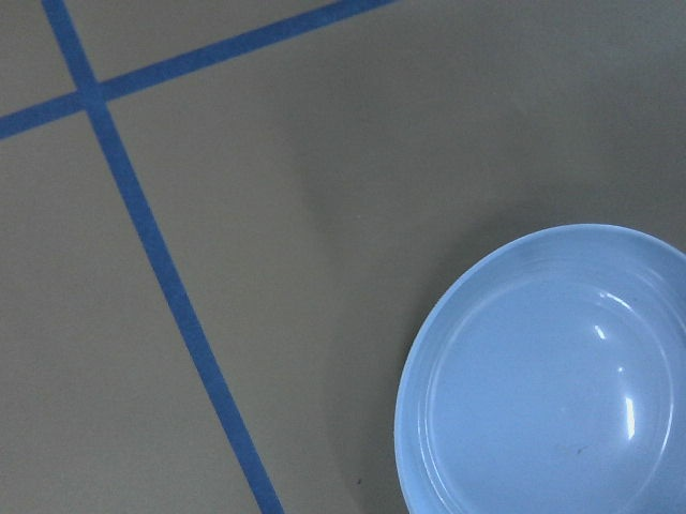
Question: Tell me how far into the scene the spot at (587, 53) sits, measured from the camera. I need it in centimeters. No need to be exact. Leave out the unit.
Answer: 27

Question: How far is the spot at (520, 224) from me, looking through this camera, in centimeters? No need to be exact. Leave out the unit.
Answer: 27

Question: The spot at (570, 171) is how far from the camera, in centimeters? No need to be exact. Leave out the unit.
Answer: 27

Question: What depth would a depth sensor at the camera report for the spot at (595, 282), in centimeters? No need to be exact. Leave out the unit.
Answer: 26

Question: How far into the scene is the spot at (569, 426), counting from the camera, in centimeters? No need to be exact. Leave out the unit.
Answer: 26

Question: what depth is the spot at (261, 339) at
I need it in centimeters. No need to be exact. Leave out the unit.
Answer: 25

Question: Say the depth of the spot at (15, 19). I need it in centimeters. No need to be exact. Leave out the unit.
Answer: 23

Question: Tell me the distance between the spot at (570, 171) and the spot at (261, 339). I need it in centimeters. No need to be exact. Leave out the unit.
Answer: 19

